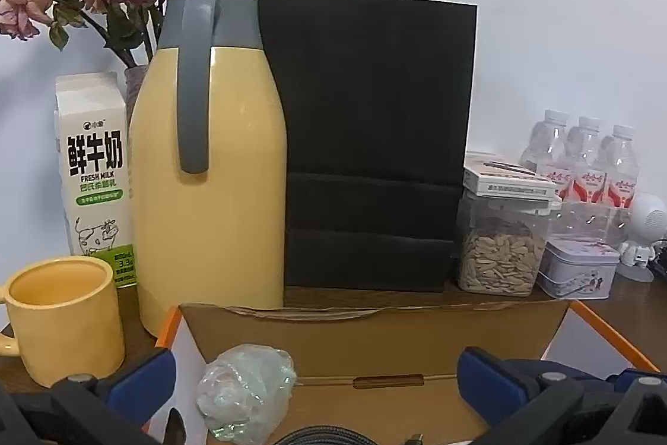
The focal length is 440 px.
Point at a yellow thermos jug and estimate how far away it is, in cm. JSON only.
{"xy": [213, 177], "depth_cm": 31.8}
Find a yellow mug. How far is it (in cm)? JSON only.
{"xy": [63, 319], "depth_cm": 27.7}
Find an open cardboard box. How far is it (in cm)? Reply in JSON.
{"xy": [378, 336], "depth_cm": 32.5}
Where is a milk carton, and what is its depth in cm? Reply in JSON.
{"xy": [94, 177], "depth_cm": 40.5}
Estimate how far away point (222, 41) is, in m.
0.308
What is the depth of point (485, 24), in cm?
50.8
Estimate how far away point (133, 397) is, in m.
0.108
